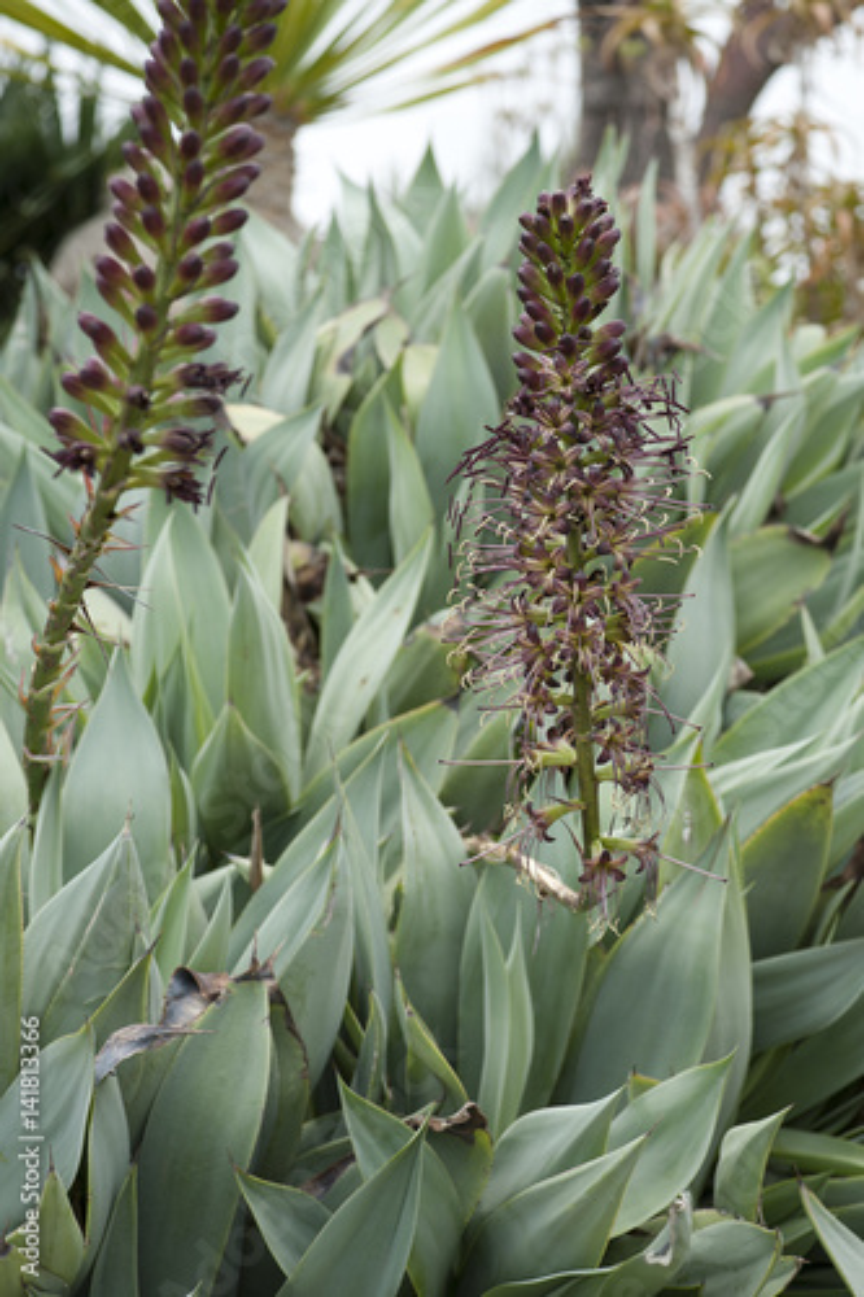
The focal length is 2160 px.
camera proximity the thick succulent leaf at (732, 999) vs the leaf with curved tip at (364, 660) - the thick succulent leaf
